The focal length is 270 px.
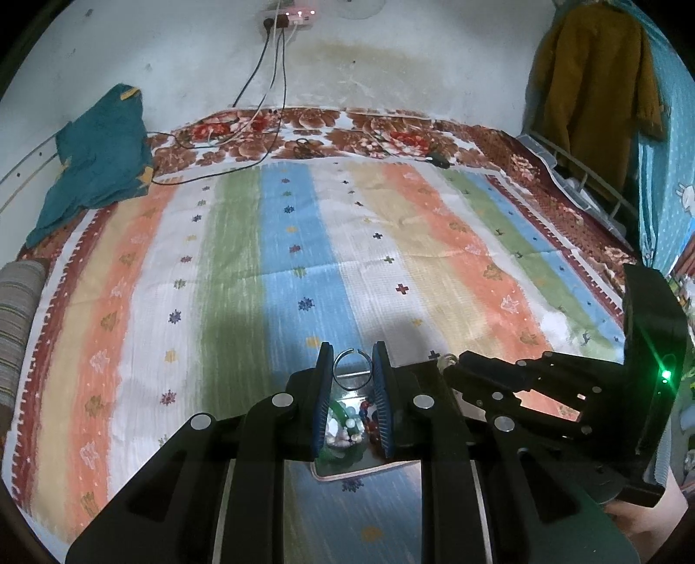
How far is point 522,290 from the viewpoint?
429 mm

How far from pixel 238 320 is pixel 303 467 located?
197 mm

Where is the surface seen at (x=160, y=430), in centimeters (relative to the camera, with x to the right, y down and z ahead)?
(-20.9, 15.6, 20.2)

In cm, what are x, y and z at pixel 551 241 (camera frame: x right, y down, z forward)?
(56.0, -12.7, 58.9)

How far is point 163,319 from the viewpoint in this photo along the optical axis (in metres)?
0.298

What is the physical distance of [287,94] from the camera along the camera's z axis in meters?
0.748

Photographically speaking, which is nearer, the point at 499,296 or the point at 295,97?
the point at 499,296

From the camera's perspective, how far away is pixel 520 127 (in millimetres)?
986

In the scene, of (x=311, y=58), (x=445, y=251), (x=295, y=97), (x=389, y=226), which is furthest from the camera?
(x=295, y=97)

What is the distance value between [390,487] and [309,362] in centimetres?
16.9

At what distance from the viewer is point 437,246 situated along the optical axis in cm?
46.8

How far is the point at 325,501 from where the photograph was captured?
19.1 cm

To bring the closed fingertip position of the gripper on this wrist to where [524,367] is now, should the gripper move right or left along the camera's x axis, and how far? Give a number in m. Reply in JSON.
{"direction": "right", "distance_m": 0.118}

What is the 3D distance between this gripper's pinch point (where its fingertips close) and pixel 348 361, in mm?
180

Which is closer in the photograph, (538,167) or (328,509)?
(328,509)

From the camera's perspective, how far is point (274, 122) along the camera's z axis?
2.495 feet

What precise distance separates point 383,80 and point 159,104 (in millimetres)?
837

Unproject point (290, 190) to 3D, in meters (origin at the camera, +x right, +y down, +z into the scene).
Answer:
(-0.134, -0.209, 0.543)

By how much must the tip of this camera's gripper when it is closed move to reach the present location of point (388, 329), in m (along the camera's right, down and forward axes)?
(0.047, 0.021, 0.212)

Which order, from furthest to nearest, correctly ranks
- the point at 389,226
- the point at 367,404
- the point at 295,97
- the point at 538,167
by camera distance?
the point at 538,167
the point at 295,97
the point at 389,226
the point at 367,404

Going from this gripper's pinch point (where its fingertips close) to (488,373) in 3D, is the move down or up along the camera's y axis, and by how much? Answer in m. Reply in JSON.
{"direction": "down", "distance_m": 0.023}

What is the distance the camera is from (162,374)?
9.77 inches

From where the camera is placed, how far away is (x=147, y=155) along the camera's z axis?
0.563 meters

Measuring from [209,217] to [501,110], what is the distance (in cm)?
129.0

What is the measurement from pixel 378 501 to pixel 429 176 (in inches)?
29.17

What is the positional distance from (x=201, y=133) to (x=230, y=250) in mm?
616

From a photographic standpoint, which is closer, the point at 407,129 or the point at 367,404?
the point at 367,404
